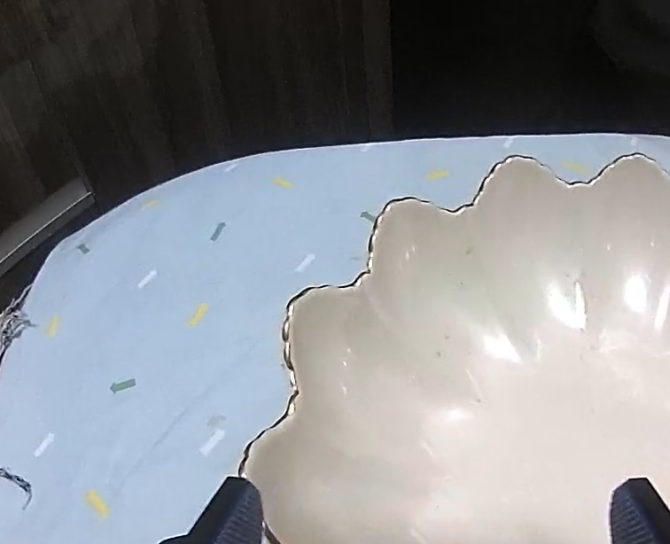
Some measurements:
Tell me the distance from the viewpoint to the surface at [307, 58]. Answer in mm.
Estimated at 632 millimetres.
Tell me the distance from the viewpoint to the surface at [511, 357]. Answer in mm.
Estimated at 231 millimetres.
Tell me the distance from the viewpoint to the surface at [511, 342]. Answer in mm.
Estimated at 234 millimetres.
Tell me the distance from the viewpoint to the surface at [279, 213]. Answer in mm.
Estimated at 335 millimetres.
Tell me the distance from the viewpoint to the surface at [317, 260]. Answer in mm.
Estimated at 303 millimetres.
